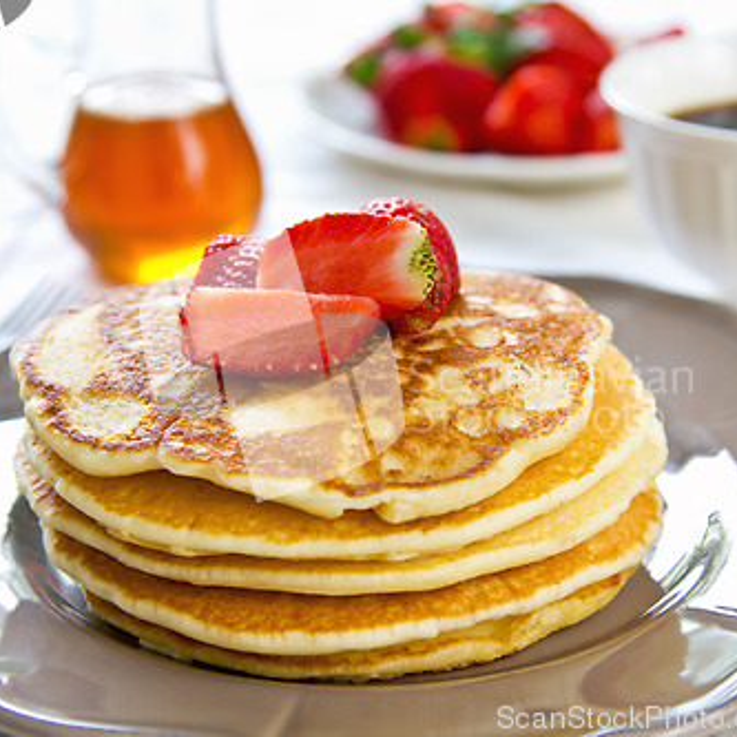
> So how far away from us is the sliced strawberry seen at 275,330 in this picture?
34.9 centimeters
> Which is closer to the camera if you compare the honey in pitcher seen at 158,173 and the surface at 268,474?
the surface at 268,474
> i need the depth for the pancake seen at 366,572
33.1 centimeters
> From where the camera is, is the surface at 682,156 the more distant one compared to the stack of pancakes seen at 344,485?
yes
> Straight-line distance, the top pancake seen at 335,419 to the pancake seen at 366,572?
3.0 centimeters
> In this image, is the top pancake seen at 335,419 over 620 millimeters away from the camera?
no
